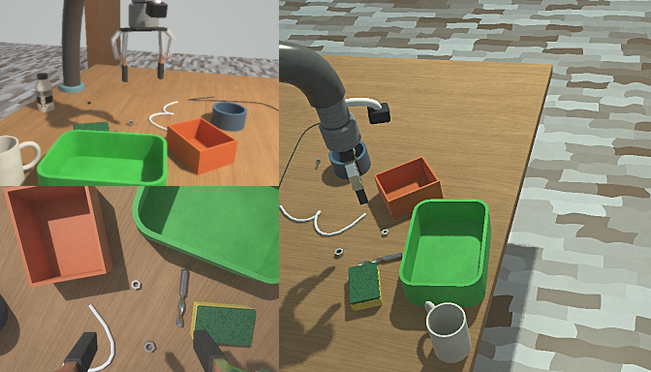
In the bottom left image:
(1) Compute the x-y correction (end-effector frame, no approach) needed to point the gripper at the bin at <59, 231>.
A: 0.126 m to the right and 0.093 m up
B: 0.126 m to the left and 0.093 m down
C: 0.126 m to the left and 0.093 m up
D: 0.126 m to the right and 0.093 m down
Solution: C
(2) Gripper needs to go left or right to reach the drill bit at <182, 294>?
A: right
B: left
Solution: A
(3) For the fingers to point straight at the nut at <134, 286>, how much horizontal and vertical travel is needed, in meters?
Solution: 0.016 m to the left and 0.011 m up
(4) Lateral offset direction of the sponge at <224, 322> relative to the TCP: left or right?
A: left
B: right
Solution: B
